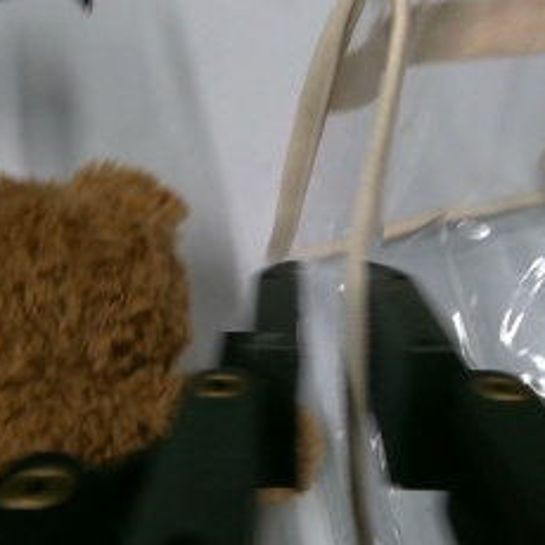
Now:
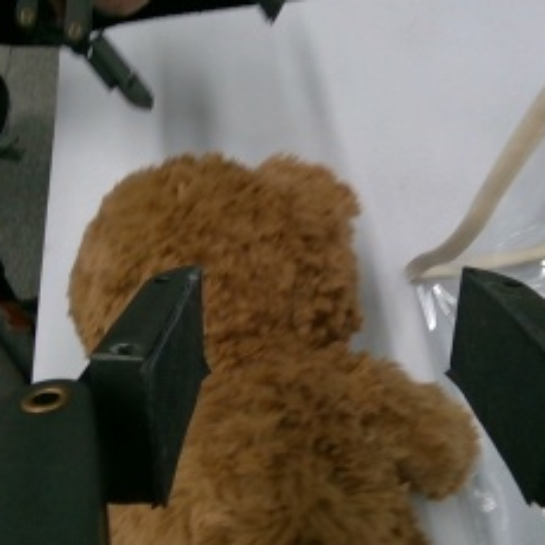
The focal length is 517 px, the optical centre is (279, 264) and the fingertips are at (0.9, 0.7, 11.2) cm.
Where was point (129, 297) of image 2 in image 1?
out of view
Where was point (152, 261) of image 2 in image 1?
out of view
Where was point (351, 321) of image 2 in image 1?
[171, 338]
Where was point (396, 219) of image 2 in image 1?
[260, 203]
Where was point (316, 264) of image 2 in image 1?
[111, 290]
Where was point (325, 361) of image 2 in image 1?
[122, 394]
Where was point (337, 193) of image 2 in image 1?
[152, 201]
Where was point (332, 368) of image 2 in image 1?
[131, 401]
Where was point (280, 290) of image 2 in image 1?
[63, 327]
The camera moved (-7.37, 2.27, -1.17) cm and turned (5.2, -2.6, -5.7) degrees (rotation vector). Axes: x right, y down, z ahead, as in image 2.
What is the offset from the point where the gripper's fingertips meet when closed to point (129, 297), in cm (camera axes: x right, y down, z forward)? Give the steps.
Same point in image 1: out of view, so can't triangulate
Depth ≈ 19.9 cm
Right of the camera = (x - centre x) * depth / focal length = (129 - 279) * 19.9 / 517 = -5.8 cm
Down from the camera = (y - centre y) * depth / focal length = (297 - 264) * 19.9 / 517 = 1.3 cm
Offset = (right, down, depth) - fingertips = (-5.8, 1.3, 19.9) - (0.9, 0.7, 11.2) = (-6.7, 0.6, 8.7) cm
Is that point where the fingertips would close? no
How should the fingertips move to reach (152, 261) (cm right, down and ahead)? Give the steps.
Same point in image 1: out of view, so can't triangulate
Depth ≈ 19.3 cm
Right of the camera = (x - centre x) * depth / focal length = (152 - 279) * 19.3 / 517 = -4.7 cm
Down from the camera = (y - centre y) * depth / focal length = (261 - 264) * 19.3 / 517 = -0.1 cm
Offset = (right, down, depth) - fingertips = (-4.7, -0.1, 19.3) - (0.9, 0.7, 11.2) = (-5.6, -0.8, 8.1) cm
Is that point where the fingertips would close? no
